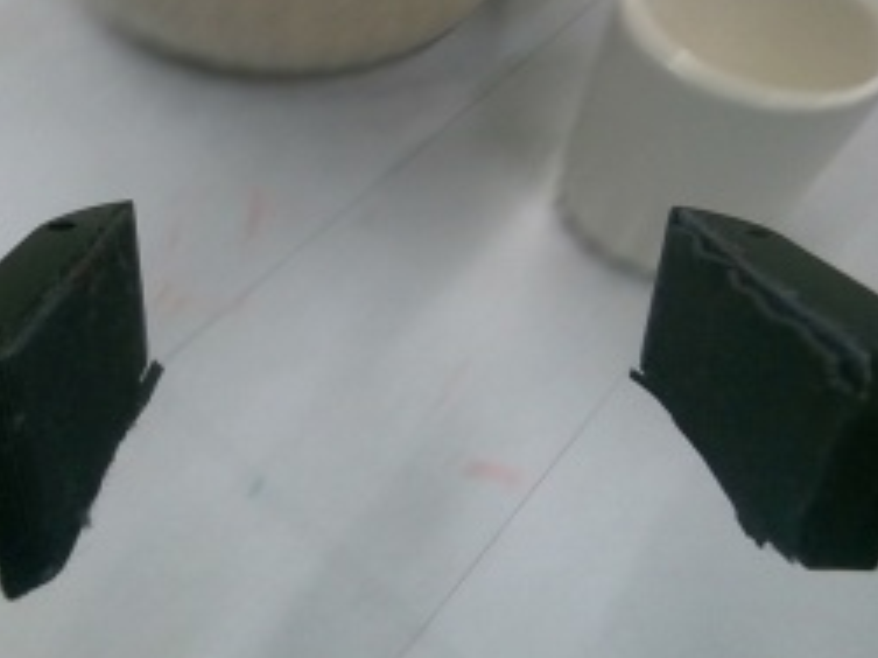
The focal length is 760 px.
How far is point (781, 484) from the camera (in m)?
0.077
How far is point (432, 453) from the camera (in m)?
0.188
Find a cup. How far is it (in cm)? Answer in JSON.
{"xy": [750, 57], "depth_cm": 20.5}
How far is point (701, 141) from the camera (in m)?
0.173
